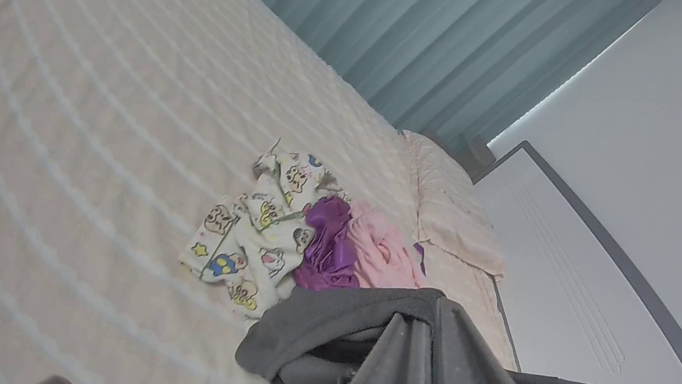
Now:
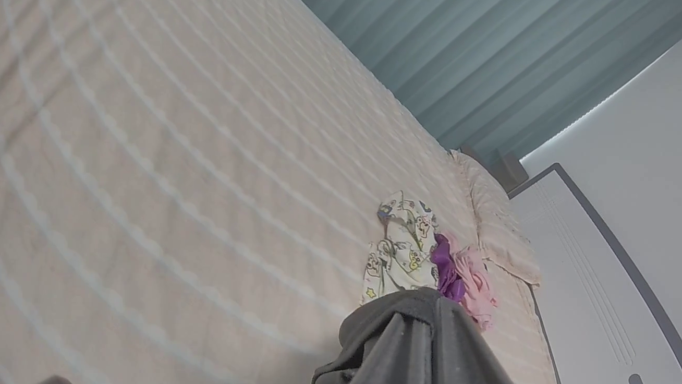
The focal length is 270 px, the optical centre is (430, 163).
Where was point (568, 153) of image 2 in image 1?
[538, 130]
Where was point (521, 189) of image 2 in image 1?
[486, 172]
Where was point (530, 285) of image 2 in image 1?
[492, 276]
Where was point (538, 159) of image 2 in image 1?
[507, 140]
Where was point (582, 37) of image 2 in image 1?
[545, 5]
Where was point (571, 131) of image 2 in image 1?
[541, 108]
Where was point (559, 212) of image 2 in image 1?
[527, 192]
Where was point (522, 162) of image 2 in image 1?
[490, 145]
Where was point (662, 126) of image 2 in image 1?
[639, 88]
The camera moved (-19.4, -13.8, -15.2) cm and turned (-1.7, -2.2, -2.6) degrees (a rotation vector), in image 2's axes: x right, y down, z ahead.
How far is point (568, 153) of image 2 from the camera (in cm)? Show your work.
In image 1: (538, 130)
Lens distortion: too large to triangulate
Estimated depth ≈ 157.4 cm
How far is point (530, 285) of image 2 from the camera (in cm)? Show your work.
In image 1: (492, 276)
Lens distortion: too large to triangulate
Estimated depth ≈ 110.9 cm
